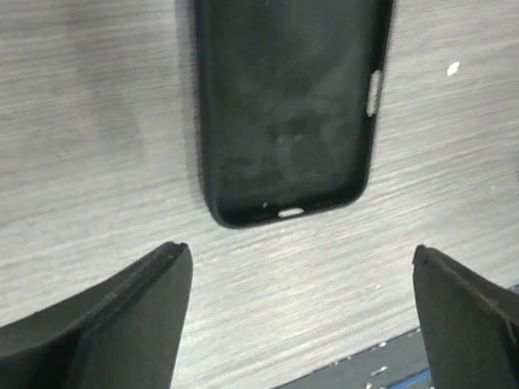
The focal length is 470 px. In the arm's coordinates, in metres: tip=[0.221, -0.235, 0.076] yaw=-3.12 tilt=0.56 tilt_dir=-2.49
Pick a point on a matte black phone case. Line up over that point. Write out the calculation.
Matte black phone case: pixel (294, 4)
Where the gripper would land: (233, 168)
Gap right in the image ≈ 0.027 m
Gap up in the image ≈ 0.062 m
Image right, in the arm's axes = (cos(yaw), sin(yaw)) = (cos(-3.12), sin(-3.12)) = (-1.000, -0.022)
Image up, in the arm's axes = (-sin(yaw), cos(yaw)) = (0.022, -1.000)
Move = gap right × image right + gap up × image up = 0.027 × (-1.000, -0.022) + 0.062 × (0.022, -1.000) = (-0.026, -0.063) m
Target = tip + move = (0.221, -0.235) + (-0.026, -0.063) = (0.195, -0.298) m
Length of the move = √((-0.026)² + (-0.063)²) = 0.068 m
Lined up before moving (within 0.02 m)? 0.068 ≥ 0.02, so no
